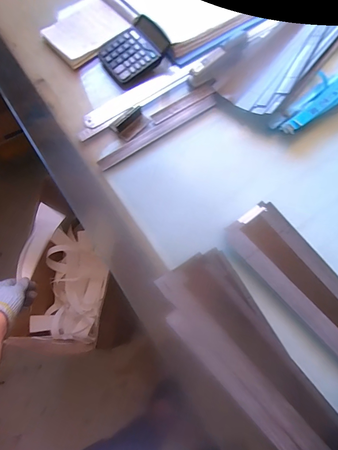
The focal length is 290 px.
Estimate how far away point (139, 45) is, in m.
0.656
